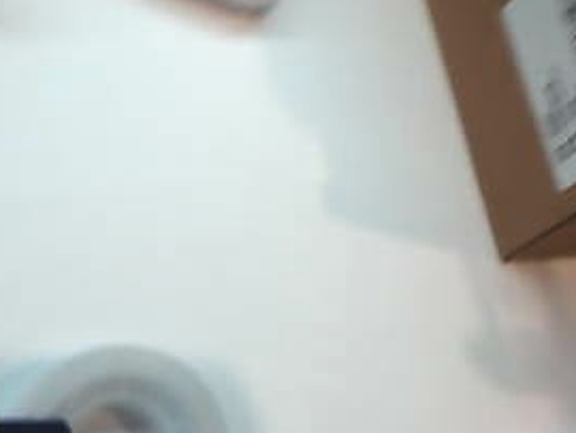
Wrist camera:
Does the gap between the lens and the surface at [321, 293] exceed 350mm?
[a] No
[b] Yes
[a]
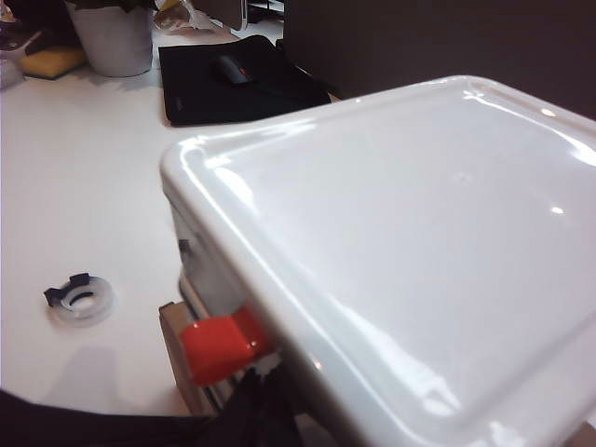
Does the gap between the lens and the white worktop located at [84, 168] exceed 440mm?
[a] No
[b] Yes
[b]
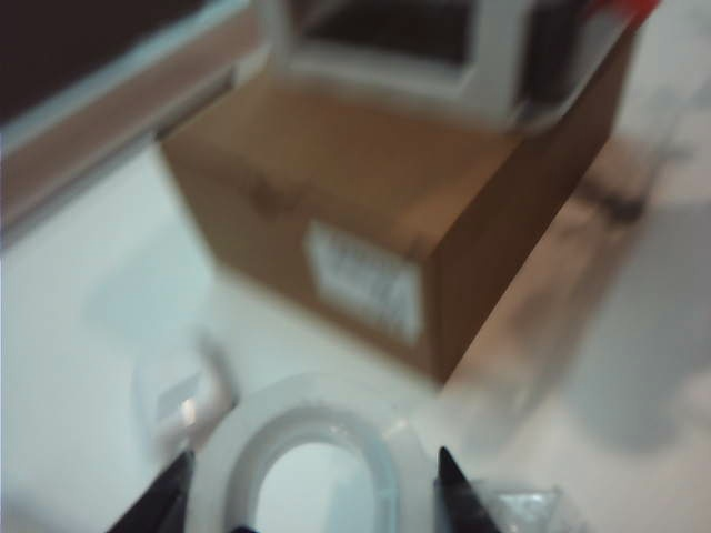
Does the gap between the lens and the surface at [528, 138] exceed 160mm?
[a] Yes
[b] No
[a]
